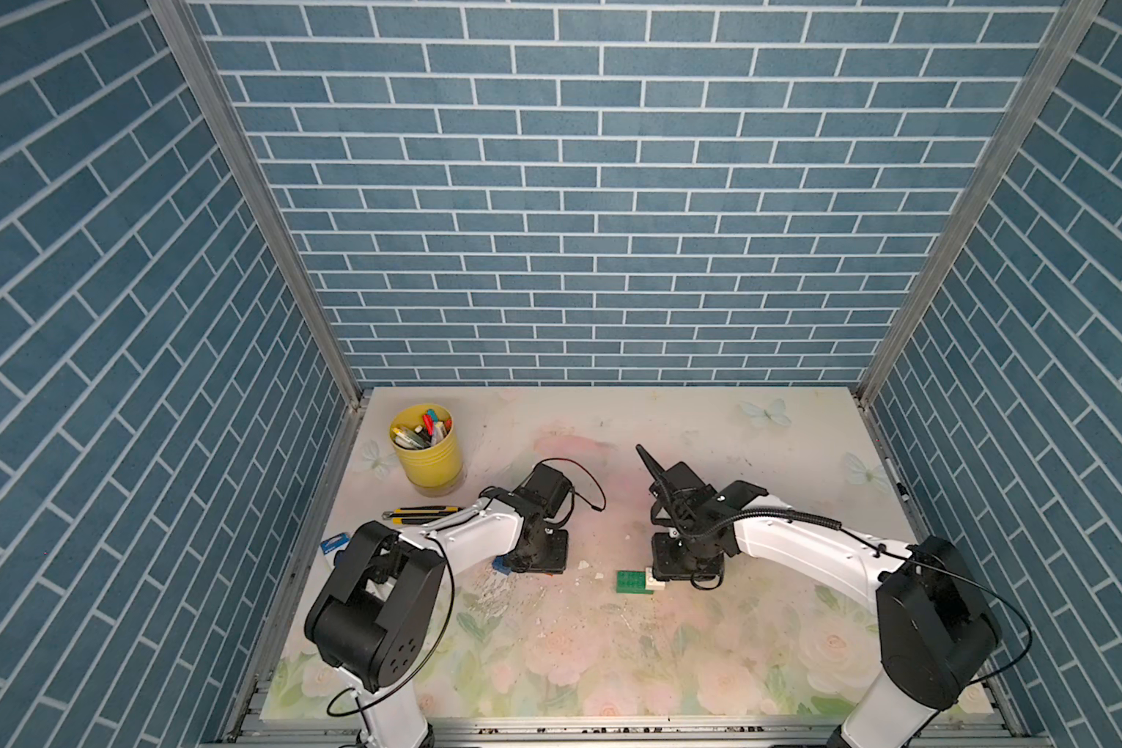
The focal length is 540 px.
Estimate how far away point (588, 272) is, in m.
1.032
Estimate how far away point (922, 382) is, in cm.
108.1
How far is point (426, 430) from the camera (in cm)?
101.0
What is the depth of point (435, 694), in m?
0.826
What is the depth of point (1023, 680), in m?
0.839
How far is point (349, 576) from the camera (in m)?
0.500
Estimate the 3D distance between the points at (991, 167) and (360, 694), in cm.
115.7
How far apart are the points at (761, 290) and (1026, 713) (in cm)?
82.6
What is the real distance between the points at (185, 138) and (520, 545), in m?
0.737
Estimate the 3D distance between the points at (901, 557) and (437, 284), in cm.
90.5
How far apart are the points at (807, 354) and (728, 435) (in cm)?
25.6
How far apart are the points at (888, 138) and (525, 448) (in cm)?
83.1
